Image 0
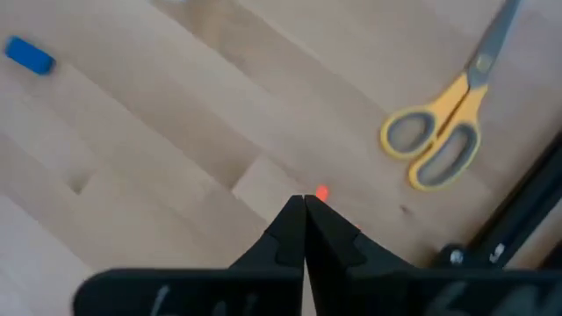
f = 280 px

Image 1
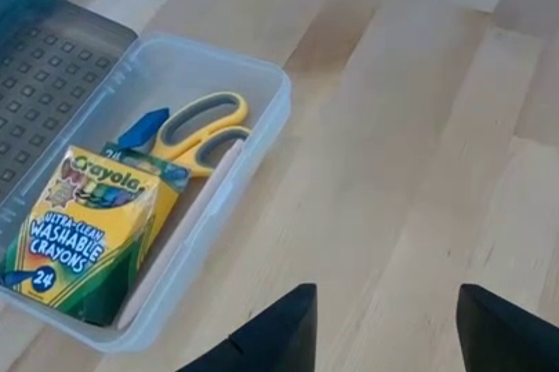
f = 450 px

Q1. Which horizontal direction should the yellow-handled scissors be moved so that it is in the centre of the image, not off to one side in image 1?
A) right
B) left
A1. A

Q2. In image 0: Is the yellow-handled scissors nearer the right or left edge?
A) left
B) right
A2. B

